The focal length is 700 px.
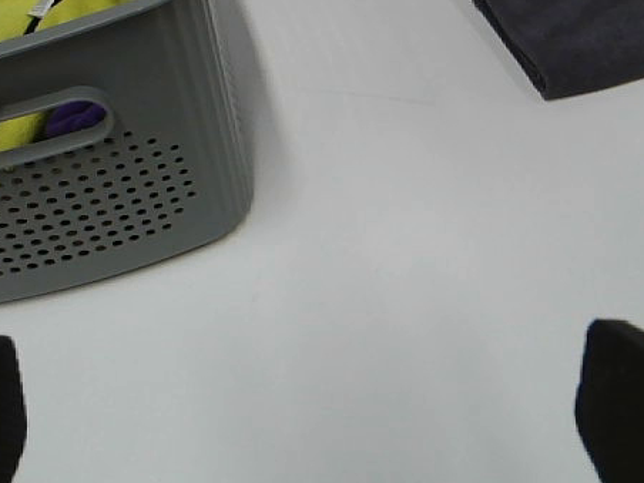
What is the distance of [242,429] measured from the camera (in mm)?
374

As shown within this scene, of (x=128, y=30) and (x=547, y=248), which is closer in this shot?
(x=128, y=30)

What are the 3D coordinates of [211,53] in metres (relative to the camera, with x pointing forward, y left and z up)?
(0.334, 0.054, 0.091)

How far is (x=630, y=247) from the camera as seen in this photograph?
419 mm

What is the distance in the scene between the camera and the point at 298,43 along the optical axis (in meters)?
0.559

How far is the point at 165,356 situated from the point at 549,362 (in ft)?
0.683

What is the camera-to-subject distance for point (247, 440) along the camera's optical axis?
371 millimetres

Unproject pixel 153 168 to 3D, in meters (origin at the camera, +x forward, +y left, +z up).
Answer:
(0.369, 0.090, 0.039)

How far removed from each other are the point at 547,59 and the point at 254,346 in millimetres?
291

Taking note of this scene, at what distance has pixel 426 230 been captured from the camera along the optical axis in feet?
1.434

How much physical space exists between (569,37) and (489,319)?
0.783 ft

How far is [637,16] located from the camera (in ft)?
1.696

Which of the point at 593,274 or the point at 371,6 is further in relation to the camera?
the point at 371,6

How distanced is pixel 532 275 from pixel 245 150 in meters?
0.207

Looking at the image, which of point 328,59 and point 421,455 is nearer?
point 421,455

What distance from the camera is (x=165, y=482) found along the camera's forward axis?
0.362 m

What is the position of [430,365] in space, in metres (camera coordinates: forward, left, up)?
(0.385, -0.058, -0.066)

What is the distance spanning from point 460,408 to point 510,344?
46 millimetres

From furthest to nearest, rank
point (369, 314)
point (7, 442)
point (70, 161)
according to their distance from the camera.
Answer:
point (369, 314) > point (70, 161) > point (7, 442)

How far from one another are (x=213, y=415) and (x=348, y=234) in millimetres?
137

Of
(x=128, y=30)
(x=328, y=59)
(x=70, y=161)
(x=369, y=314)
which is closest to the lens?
(x=128, y=30)

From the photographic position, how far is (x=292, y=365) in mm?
393

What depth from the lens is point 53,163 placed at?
13.50 inches
